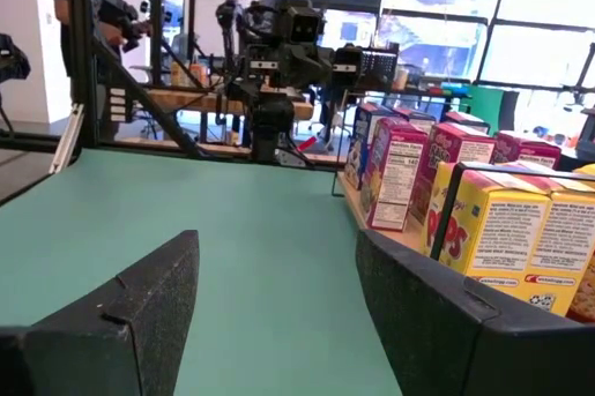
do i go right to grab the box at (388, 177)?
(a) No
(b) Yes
b
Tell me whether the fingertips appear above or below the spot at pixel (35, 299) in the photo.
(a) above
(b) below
a
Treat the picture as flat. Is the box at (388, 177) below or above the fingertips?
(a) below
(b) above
b
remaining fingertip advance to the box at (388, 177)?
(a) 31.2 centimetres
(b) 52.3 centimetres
a
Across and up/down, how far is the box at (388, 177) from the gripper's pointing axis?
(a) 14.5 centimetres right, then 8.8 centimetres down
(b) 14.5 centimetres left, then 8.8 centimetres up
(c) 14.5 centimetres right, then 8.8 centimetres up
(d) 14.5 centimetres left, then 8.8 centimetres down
a
